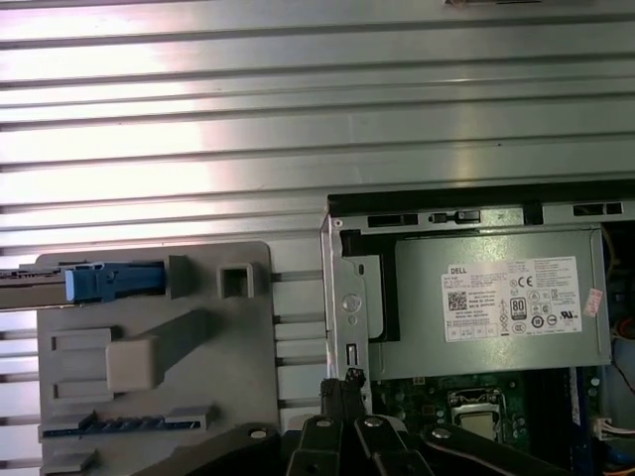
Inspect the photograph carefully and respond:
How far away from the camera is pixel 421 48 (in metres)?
0.380

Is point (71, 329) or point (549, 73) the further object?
point (549, 73)

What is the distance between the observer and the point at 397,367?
214 millimetres

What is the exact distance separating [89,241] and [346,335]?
29.0 cm

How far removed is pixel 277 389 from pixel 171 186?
0.216 meters

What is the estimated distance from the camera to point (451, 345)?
8.47 inches

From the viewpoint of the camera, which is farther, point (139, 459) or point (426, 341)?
point (139, 459)

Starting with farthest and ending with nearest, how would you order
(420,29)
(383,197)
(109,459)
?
1. (420,29)
2. (109,459)
3. (383,197)

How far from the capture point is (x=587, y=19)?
384 mm

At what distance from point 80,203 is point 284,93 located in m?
0.221

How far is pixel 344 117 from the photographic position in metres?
0.378

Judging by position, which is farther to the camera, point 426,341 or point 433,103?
point 433,103

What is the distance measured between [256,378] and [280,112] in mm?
251

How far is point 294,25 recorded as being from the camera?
1.242 feet

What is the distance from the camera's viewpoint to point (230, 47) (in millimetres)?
378

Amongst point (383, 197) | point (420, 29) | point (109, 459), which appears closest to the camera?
point (383, 197)

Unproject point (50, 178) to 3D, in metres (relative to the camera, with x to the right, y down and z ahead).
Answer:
(-0.255, -0.063, 0.373)

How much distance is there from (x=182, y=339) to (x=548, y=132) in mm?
385

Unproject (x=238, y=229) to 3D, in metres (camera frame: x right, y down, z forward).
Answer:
(-0.073, -0.013, 0.373)

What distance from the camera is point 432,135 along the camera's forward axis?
379 mm

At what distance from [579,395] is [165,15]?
514 mm

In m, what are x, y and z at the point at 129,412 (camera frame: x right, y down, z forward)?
(-0.170, 0.154, 0.355)

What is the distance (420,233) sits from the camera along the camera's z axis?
212mm
